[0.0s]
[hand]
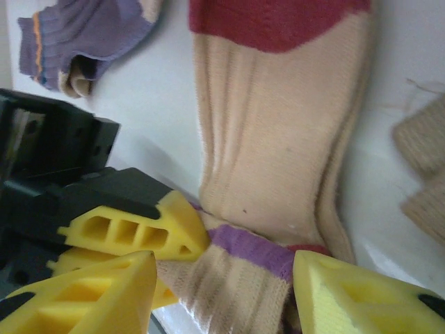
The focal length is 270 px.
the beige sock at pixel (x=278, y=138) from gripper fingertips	5.5 cm
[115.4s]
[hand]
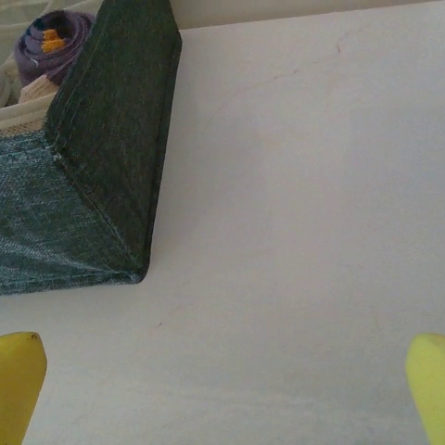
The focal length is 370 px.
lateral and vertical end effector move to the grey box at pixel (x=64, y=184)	left: 6.5 cm, up: 2.0 cm
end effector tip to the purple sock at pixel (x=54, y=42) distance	17.7 cm
